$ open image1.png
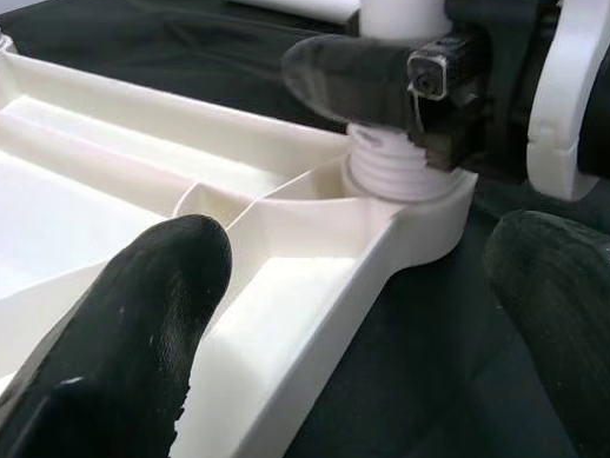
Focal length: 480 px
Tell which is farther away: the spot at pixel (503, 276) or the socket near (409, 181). The socket near (409, 181) is more distant.
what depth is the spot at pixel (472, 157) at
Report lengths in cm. 13.4 centimetres from the camera.
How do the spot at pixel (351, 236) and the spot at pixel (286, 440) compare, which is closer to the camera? The spot at pixel (286, 440) is nearer.
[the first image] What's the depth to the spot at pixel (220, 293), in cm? I'd say 9.7 centimetres.
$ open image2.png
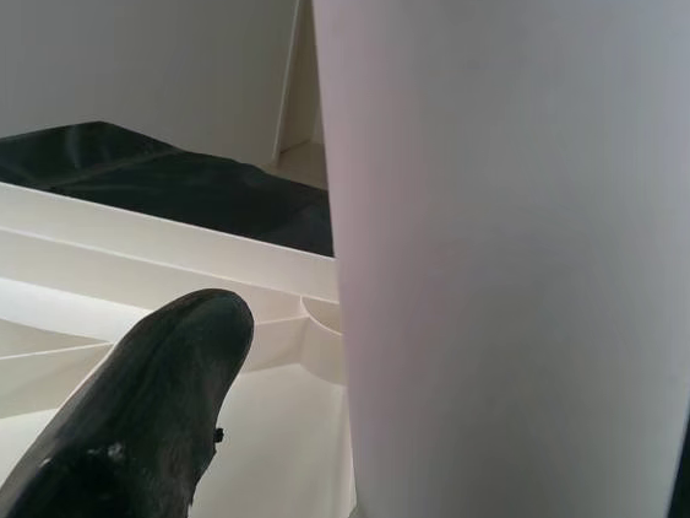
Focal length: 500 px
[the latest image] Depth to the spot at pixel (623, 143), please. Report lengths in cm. Roughly 4.4 centimetres.
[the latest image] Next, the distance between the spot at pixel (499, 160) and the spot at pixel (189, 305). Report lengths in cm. It comes to 5.9 centimetres.
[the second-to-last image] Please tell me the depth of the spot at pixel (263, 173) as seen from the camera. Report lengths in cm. I'd say 24.5 centimetres.
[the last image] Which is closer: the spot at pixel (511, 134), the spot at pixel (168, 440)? The spot at pixel (511, 134), I think.
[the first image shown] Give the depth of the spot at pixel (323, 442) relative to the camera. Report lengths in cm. It's 15.6 centimetres away.
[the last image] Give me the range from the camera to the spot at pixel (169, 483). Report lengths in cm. Estimated at 6.8 centimetres.
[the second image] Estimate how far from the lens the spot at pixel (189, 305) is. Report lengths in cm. About 8.4 centimetres from the camera.
